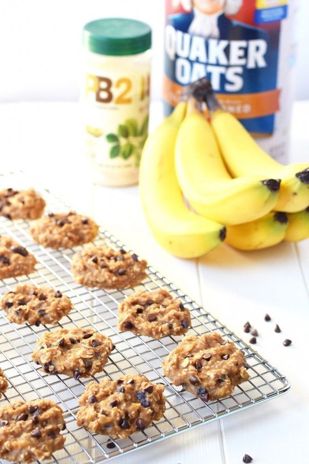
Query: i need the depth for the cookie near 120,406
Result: ~881 mm.
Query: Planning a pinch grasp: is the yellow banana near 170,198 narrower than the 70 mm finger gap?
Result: Yes.
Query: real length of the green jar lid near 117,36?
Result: ~69 mm.
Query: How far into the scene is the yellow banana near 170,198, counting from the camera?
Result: ~1119 mm.
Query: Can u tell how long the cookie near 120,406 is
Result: ~69 mm.
